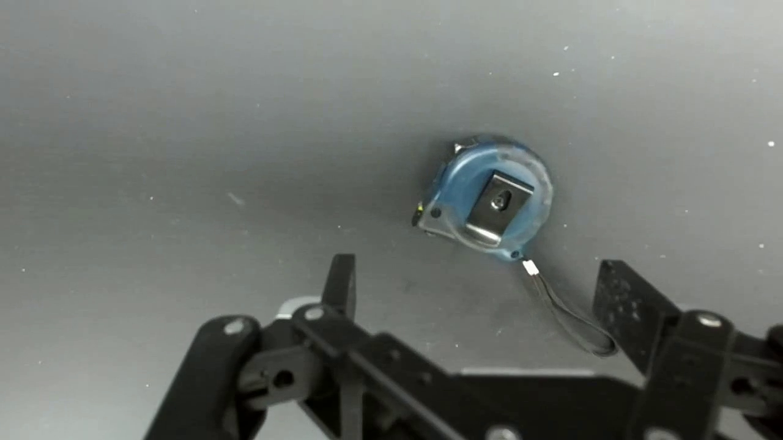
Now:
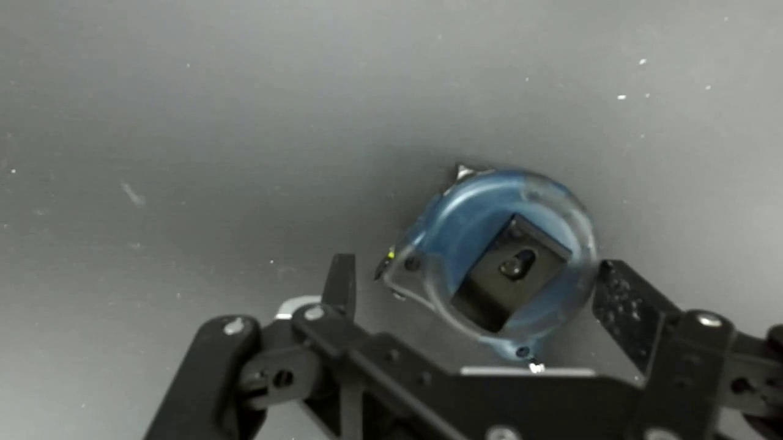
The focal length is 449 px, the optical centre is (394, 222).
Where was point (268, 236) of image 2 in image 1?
[333, 210]
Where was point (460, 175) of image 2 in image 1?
[456, 150]
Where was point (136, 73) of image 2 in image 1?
[223, 117]
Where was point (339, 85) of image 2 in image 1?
[364, 100]
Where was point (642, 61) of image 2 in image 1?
[566, 47]
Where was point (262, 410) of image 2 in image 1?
on the gripper
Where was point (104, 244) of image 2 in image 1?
[222, 235]
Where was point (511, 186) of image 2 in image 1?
[489, 153]
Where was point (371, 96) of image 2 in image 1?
[387, 103]
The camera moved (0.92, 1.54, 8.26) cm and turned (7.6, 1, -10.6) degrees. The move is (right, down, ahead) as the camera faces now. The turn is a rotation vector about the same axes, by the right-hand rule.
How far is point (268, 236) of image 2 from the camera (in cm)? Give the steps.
In image 1: (333, 210)
Lens distortion: small
Without the rotation = (333, 210) rotated by (-7.6, -1, 10.6) degrees = (323, 258)
Disparity in x = 323 - 268 = 55 px
Pixels from centre = 323 - 394 = -71 px
Depth = (focal length * move right - pixels from centre * move ahead) / disparity = (449 * 0.92 - (-71) * 8.26) / 55 = (413.08 - (-586.46)) / 55 = 999.54 / 55 = 18.2 cm
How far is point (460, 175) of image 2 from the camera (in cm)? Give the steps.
In image 1: (456, 150)
Lens distortion: small
Without the rotation = (456, 150) rotated by (-7.6, -1, 10.6) degrees = (454, 222)
Disparity in y = 222 - 175 = 47 px
Pixels from centre = 222 - 222 = 0 px
Depth = (focal length * move down - pixels from centre * move ahead) / disparity = (449 * 1.54 - 0 * 8.26) / 47 = (691.46 - 0) / 47 = 691.46 / 47 = 14.7 cm
